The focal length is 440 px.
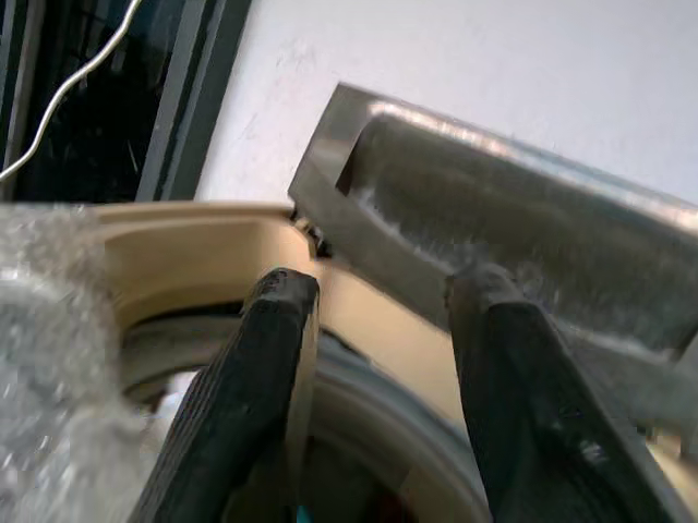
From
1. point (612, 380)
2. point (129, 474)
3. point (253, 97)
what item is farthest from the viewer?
point (253, 97)

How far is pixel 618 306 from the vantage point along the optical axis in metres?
0.343

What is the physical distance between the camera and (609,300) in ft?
1.137

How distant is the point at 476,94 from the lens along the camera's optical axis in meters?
0.575

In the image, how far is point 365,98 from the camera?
450 millimetres

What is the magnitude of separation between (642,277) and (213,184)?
2.291 ft

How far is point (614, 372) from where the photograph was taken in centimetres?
33.7

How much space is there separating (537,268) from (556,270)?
1.5cm

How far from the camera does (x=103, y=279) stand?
0.837 feet

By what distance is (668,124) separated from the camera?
47.0 cm

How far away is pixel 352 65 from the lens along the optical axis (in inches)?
25.98

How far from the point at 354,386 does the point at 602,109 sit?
0.407 meters

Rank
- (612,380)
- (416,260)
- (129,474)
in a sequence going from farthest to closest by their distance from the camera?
(416,260)
(612,380)
(129,474)

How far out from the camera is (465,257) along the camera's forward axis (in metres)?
0.411

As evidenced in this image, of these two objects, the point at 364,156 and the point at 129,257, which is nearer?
the point at 129,257

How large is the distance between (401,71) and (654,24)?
0.947 feet

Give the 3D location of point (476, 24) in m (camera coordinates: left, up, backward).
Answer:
(-0.158, 0.293, -0.572)

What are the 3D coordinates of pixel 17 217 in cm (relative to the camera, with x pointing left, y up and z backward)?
(19.2, 2.1, -25.8)

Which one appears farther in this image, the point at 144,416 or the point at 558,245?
the point at 558,245

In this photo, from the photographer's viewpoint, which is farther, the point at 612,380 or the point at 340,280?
the point at 340,280

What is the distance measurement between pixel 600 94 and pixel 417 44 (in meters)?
0.242

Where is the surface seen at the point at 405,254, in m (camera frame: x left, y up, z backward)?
(-0.051, 0.000, -0.434)

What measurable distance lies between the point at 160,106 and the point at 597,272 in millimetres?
744
